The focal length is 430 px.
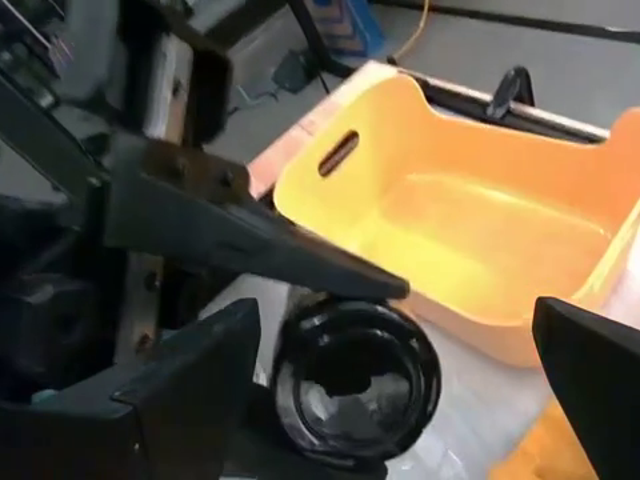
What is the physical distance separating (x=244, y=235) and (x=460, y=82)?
2.141 metres

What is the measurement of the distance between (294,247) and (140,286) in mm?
56

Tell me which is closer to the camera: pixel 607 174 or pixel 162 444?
pixel 162 444

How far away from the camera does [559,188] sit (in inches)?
14.45

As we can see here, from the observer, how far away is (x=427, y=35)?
2.398m

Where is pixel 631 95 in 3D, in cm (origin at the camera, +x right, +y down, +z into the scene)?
(114.9, -53.6, 148.6)

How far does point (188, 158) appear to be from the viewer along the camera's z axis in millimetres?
124

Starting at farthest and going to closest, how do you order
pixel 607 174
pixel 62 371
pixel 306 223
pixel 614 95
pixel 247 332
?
pixel 614 95
pixel 306 223
pixel 607 174
pixel 62 371
pixel 247 332

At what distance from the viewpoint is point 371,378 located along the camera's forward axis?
11.0 cm

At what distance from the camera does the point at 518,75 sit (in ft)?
1.555

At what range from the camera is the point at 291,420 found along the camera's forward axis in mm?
109

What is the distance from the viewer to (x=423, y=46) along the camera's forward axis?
7.656 ft

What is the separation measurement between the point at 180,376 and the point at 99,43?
3.51 inches

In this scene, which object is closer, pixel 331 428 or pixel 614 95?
pixel 331 428

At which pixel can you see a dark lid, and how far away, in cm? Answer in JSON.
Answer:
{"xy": [352, 380], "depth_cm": 11.1}

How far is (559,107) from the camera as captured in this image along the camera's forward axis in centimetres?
161.6

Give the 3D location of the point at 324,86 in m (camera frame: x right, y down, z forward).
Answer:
(0.032, -0.900, 2.533)

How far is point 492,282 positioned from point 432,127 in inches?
6.82
